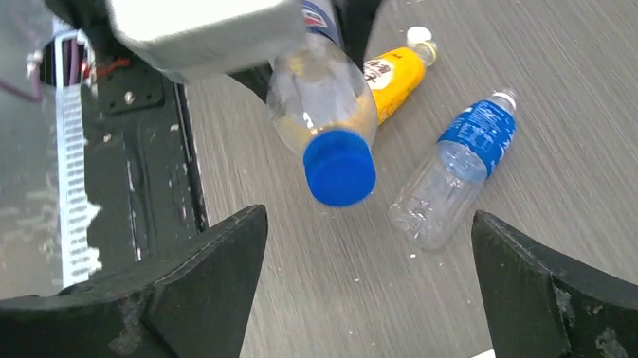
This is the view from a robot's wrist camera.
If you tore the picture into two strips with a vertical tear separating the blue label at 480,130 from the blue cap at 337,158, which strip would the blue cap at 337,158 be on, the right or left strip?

left

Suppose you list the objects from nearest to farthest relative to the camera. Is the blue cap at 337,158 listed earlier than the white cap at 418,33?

yes

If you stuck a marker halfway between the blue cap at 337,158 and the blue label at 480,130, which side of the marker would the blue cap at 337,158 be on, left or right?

left

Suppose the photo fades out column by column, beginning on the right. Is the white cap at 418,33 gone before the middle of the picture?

yes

